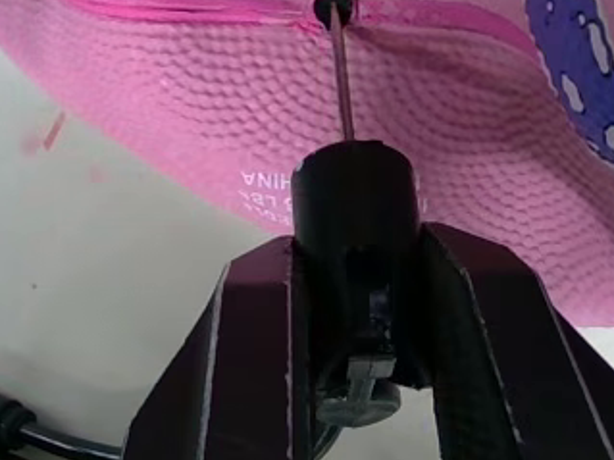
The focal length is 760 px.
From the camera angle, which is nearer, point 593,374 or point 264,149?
point 593,374

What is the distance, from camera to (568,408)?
0.066 meters

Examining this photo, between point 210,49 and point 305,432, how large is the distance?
75 mm

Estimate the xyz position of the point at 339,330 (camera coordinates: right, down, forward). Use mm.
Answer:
(4, 12, 89)

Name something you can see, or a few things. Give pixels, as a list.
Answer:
- needle (339,70)

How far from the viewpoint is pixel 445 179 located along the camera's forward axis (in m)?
0.124

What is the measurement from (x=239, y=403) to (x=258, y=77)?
6.5 cm

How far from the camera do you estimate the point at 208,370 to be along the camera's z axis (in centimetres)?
7.1

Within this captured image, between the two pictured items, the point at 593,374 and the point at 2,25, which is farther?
the point at 2,25

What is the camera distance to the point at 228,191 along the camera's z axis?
5.43 inches

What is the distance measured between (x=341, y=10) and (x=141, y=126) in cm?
4.8

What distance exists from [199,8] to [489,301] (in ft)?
0.243

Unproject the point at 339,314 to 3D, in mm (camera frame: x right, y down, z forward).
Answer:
(4, 10, 90)

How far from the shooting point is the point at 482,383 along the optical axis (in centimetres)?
7.0

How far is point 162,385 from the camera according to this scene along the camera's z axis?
70 millimetres

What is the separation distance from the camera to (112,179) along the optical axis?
249 millimetres

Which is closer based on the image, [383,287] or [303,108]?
[383,287]

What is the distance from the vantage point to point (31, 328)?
0.272 metres
